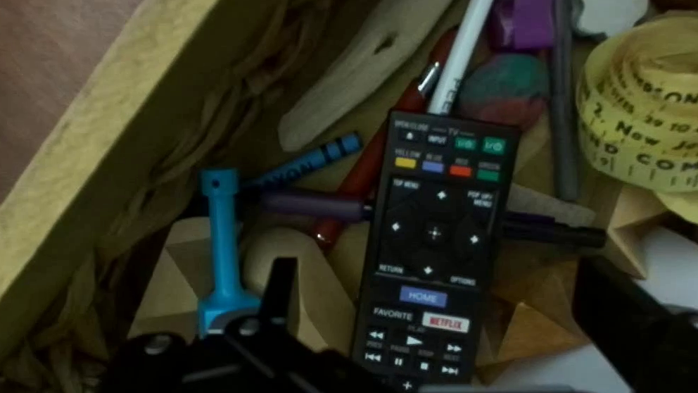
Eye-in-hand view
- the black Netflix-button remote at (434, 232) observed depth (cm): 19
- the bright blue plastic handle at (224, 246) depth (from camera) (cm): 20
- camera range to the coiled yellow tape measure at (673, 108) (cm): 17
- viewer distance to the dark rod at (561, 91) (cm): 20
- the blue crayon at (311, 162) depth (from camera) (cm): 21
